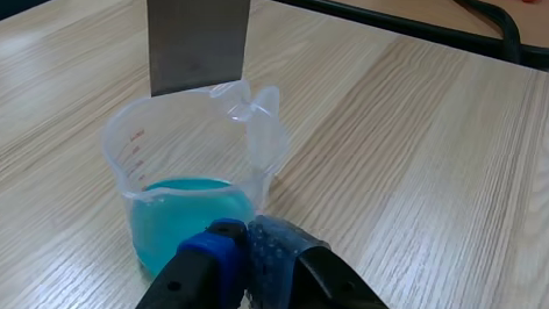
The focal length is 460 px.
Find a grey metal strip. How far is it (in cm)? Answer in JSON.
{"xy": [197, 0], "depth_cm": 17.8}
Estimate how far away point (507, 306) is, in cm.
27.0
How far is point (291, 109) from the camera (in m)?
0.41
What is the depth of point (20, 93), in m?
0.42
